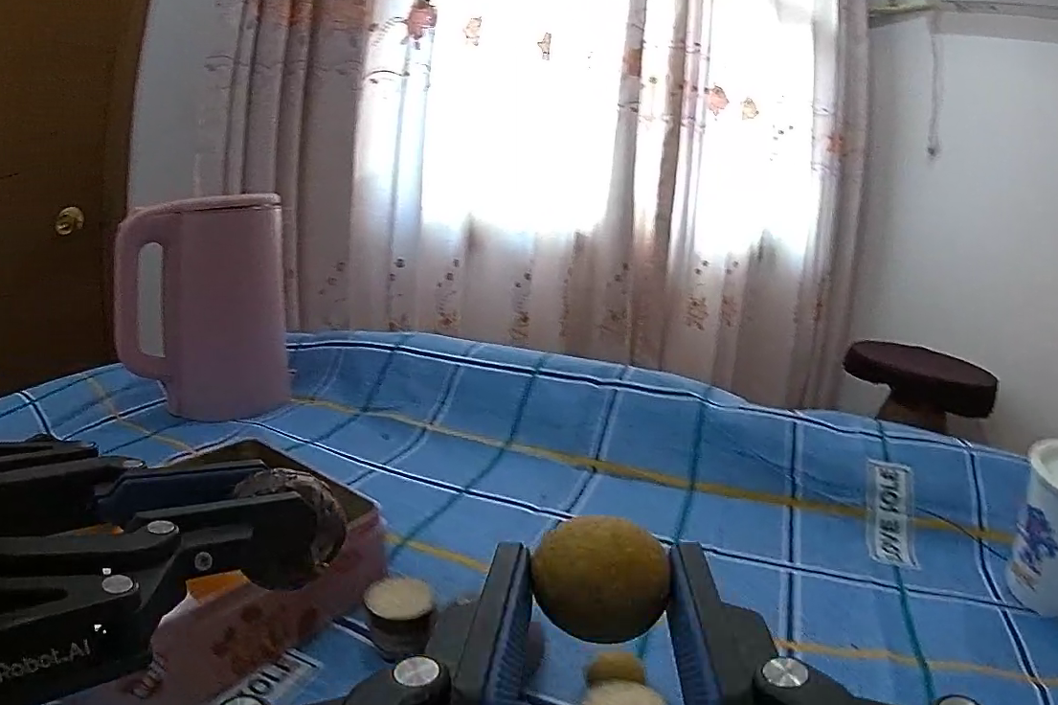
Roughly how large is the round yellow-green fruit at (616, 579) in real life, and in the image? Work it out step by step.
Physical size ≈ 2.6 cm
Edges: (533, 579), (669, 579)
Size in pixels = 669 − 533 = 136 px
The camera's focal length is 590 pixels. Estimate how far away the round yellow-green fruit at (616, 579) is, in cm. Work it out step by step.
Distance = focal length × physical size ÷ size in pixels = 590 × 2.6 ÷ 136 = 11.3 cm
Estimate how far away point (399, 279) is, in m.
1.184
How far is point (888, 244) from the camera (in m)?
2.277
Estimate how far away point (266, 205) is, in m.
0.475
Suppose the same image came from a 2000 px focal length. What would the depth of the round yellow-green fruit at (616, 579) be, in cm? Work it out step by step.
Distance = focal length × physical size ÷ size in pixels = 2000 × 2.6 ÷ 136 = 38.2 cm
